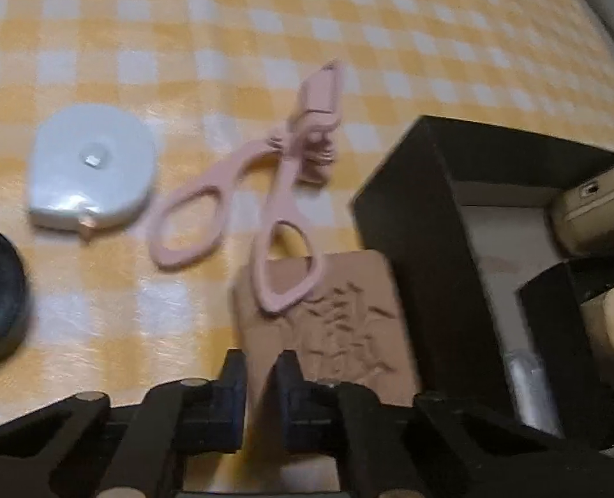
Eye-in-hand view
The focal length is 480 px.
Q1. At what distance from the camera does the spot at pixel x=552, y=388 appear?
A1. Roughly 225 millimetres.

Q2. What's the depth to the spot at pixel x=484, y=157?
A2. It's about 221 millimetres away.

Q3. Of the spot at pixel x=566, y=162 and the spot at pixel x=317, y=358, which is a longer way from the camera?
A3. My answer is the spot at pixel x=566, y=162.

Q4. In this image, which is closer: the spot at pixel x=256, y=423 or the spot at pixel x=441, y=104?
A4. The spot at pixel x=256, y=423 is in front.

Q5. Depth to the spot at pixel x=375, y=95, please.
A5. Somewhere near 265 millimetres.

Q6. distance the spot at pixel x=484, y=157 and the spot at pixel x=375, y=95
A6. The distance is about 78 millimetres.

